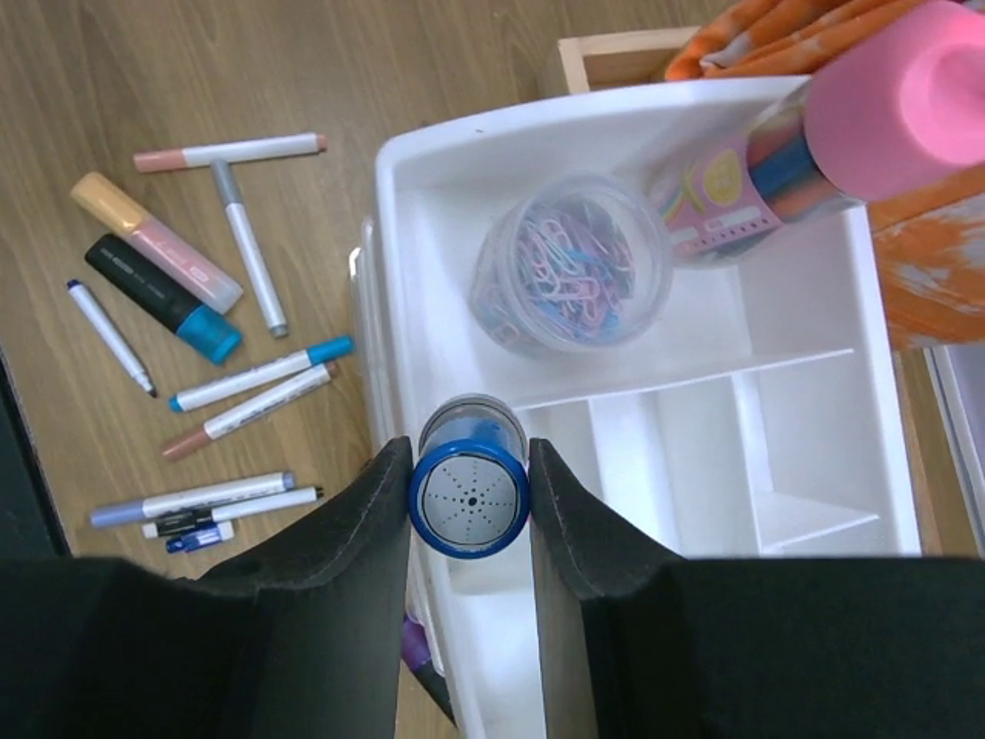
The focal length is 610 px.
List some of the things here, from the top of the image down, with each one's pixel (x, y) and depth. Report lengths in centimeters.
wooden box: [576, 65]; 42.2 cm
pink capped bottle: [901, 111]; 14.4 cm
white marker: [239, 151]; 40.5 cm
orange capped highlighter: [94, 193]; 37.4 cm
orange cloth: [930, 242]; 27.5 cm
clear paper clip container: [584, 262]; 21.1 cm
gray marker: [257, 271]; 40.5 cm
white pen: [83, 299]; 37.8 cm
white marker: [222, 388]; 39.7 cm
white marker: [263, 404]; 40.2 cm
white plastic organizer: [757, 416]; 27.2 cm
white marker: [268, 484]; 40.1 cm
white marker: [183, 522]; 38.6 cm

